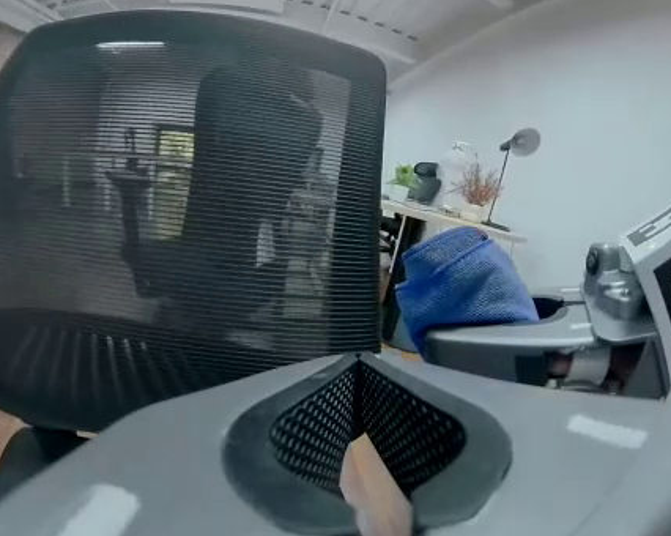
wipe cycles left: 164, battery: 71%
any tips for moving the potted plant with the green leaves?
Grip it by the pot rather than the leaves and keep it upright.

Which is the closer of the two, pixel (437, 319) or pixel (156, 363)? Reply in plain English.
Pixel (437, 319).

whats closer to the camera pixel (559, 131) or pixel (252, 92)
Reply in plain English.
It looks like pixel (252, 92) is nearer.

I'm trying to figure out if pixel (426, 172) or the cloth at pixel (463, 286) is closer to the camera. Which? Reply in plain English.
the cloth at pixel (463, 286)

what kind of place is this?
an indoor office or workspace

Ranking pixel (443, 322) and pixel (415, 212) by distance from the camera, which comes out farther? Reply in plain English.
pixel (415, 212)

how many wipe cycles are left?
164 cycles

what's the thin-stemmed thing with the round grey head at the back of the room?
a desk lamp

